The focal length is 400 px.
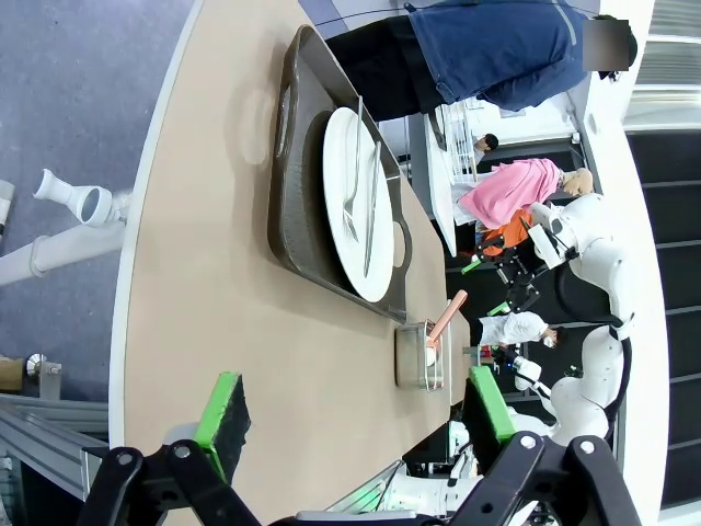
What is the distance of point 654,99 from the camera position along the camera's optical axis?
317.6cm

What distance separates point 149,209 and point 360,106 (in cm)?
36.4

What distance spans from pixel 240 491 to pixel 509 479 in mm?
239

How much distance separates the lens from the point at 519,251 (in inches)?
26.97

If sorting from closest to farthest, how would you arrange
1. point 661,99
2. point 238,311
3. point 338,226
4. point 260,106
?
1. point 238,311
2. point 260,106
3. point 338,226
4. point 661,99

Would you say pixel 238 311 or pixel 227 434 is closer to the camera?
pixel 227 434

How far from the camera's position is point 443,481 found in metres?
0.999

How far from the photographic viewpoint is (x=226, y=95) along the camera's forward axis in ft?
0.954

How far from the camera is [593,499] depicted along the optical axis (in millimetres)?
75

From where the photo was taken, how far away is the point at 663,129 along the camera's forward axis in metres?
3.355

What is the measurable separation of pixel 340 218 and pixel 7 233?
2.999ft

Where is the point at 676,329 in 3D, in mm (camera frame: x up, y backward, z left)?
(-641, -3184, -3472)

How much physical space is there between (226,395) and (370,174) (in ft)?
1.564

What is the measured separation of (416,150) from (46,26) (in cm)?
137.7

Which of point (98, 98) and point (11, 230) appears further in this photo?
point (98, 98)

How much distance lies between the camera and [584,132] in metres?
3.655

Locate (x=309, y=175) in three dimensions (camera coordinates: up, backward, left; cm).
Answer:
(9.8, -40.9, 4.3)

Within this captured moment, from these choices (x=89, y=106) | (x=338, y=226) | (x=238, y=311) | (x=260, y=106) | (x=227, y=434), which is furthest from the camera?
(x=89, y=106)

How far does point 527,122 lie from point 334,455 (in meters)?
4.358

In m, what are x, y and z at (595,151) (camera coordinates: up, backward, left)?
(1.297, -3.696, -2.715)

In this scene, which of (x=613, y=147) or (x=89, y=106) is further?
(x=613, y=147)

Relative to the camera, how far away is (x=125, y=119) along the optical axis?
1.128 m

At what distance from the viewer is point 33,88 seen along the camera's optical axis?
787mm
